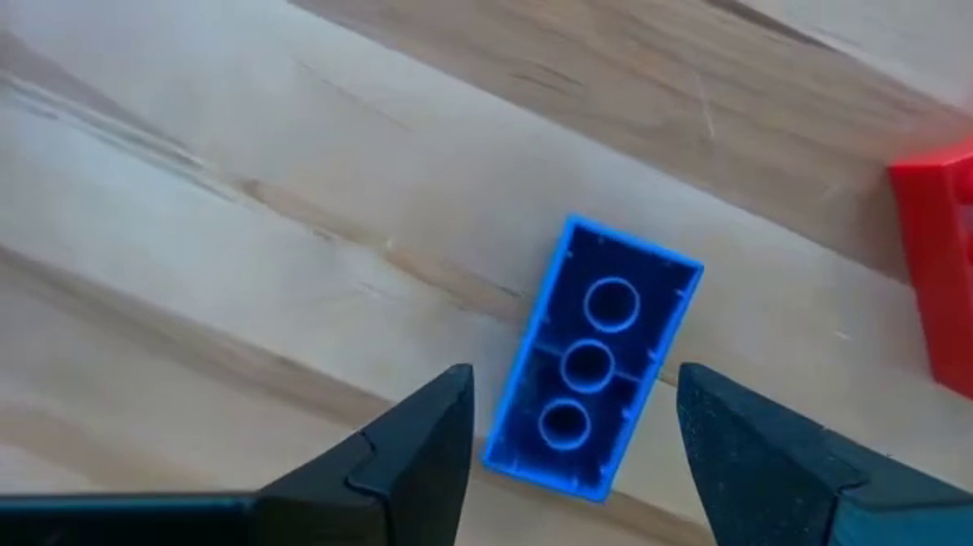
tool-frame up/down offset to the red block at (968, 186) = 3.8 cm up
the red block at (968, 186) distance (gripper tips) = 9.7 cm
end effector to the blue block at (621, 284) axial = 2.0 cm
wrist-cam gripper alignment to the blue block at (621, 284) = 1.0 cm to the right, 1.5 cm up
